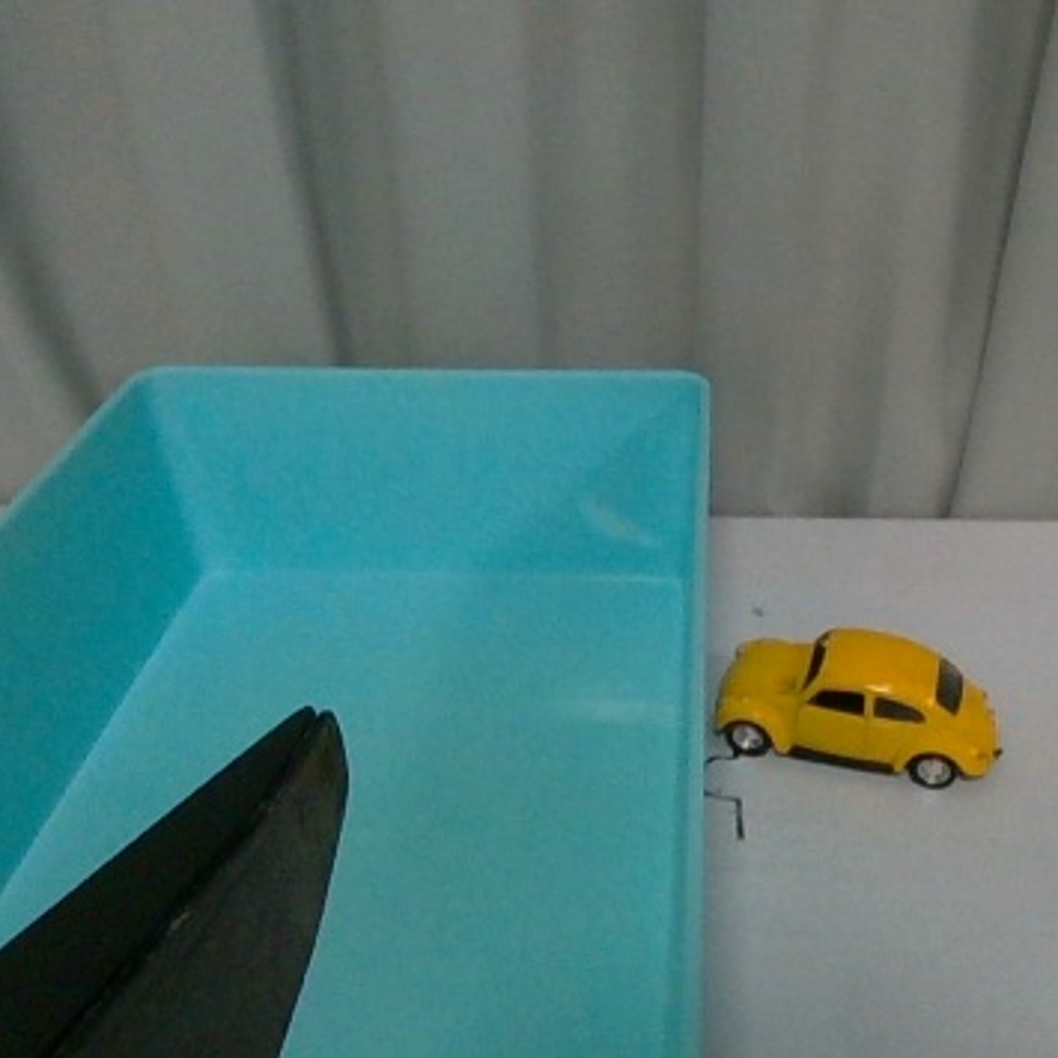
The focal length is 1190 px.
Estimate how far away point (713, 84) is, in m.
0.469
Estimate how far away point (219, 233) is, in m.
0.508
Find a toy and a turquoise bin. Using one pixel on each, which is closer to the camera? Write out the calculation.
Toy: at (871, 701), depth ≈ 43.2 cm
Turquoise bin: at (442, 555), depth ≈ 53.8 cm
Depths: 43.2 < 53.8
Closer: toy
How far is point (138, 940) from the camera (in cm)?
7.1
